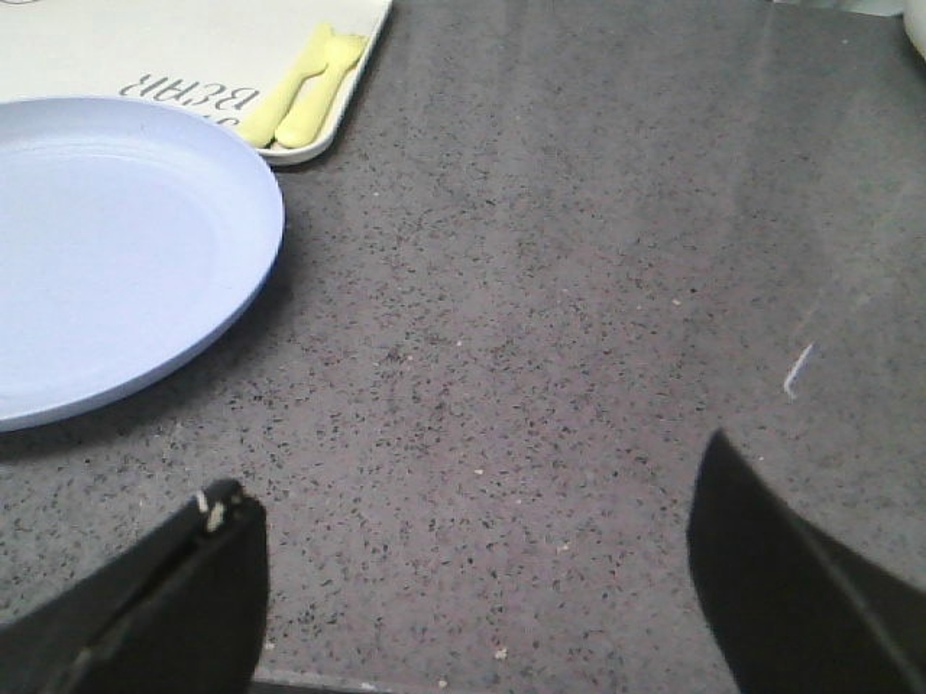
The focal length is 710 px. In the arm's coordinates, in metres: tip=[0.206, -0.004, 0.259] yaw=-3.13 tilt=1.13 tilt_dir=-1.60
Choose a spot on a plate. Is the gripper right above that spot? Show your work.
Plate: pixel (142, 213)
Going straight down, the gripper lands: below the picture
Error right in the picture ≈ -0.164 m
Error up in the picture ≈ 0.255 m
Picture right, in the arm's axes = (cos(yaw), sin(yaw)) = (cos(-3.13), sin(-3.13)) = (-1.000, -0.012)
Picture up, in the arm's axes = (-sin(yaw), cos(yaw)) = (0.012, -1.000)
Move = error right * picture right + error up * picture up = -0.164 * (-1.000, -0.012) + 0.255 * (0.012, -1.000) = (0.167, -0.253) m
New position = tip + move = (0.206, -0.004) + (0.167, -0.253) = (0.373, -0.257) m
Length of the move = sqrt(0.167^2 + (-0.253)^2) = 0.303 m
Lined up (within 0.02 m)? 0.303 >= 0.02, so no
